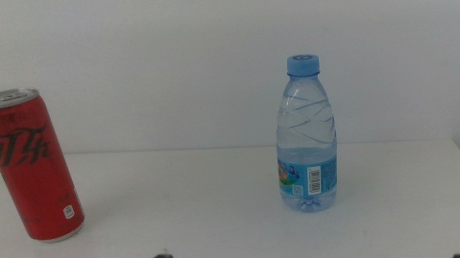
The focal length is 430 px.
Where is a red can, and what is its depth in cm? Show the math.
Pixel: (16, 124)
Opposite edges: (4, 91), (57, 239)
Span in pixels = √((57 − 4)² + (239 − 91)²) = 157 px
Actual span ≈ 15.5 cm
Depth = focal length × actual span ÷ span in pixels = 430 × 15.5 ÷ 157 = 42.5 cm
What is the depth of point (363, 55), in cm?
57.8
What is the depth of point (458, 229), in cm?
43.4
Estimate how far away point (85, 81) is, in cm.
61.5
